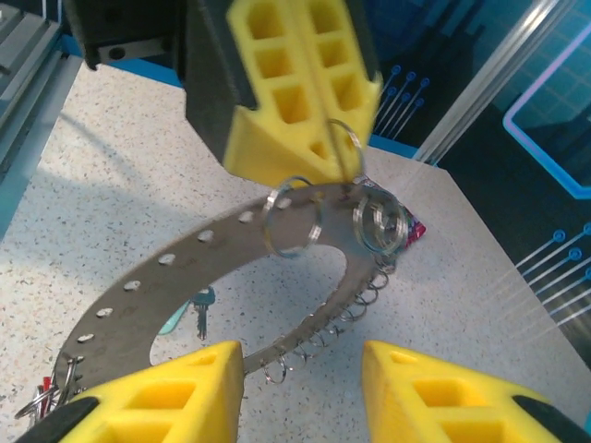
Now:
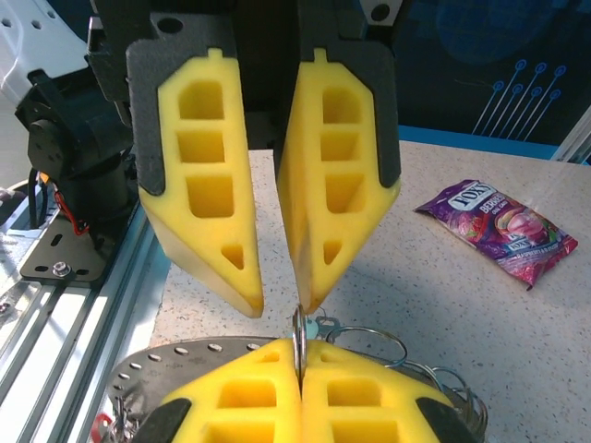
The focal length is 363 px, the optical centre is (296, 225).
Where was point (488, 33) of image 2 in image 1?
[372, 34]
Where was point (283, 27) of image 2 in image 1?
moved
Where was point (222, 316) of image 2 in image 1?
[78, 280]
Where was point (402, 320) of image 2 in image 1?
[276, 290]
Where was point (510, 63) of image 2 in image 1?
[388, 66]
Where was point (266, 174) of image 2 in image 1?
[143, 133]
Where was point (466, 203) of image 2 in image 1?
hidden
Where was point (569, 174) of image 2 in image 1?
[424, 173]
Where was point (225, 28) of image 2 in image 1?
moved
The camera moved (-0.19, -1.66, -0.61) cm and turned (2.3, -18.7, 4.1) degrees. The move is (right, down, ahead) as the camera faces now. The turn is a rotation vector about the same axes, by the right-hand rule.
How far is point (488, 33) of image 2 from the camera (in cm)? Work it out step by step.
Match in image 1: (372, 34)
Lens distortion: small
Without the rotation = (372, 34) rotated by (-2.3, 18.7, -4.1) degrees = (491, 20)
Disparity in y = 20 - 33 = -13 px
Pixels from centre = 20 - 225 = -205 px
Depth = (focal length * move down - pixels from centre * move ahead) / disparity = (363 * (-1.66) - (-205) * (-0.61)) / (-13) = (-602.58 - 125.05) / (-13) = -727.63 / (-13) = 56.0 cm
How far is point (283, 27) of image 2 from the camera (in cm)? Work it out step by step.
Match in image 1: it moved, so can't triangulate
Depth by eye: about 10.4 cm
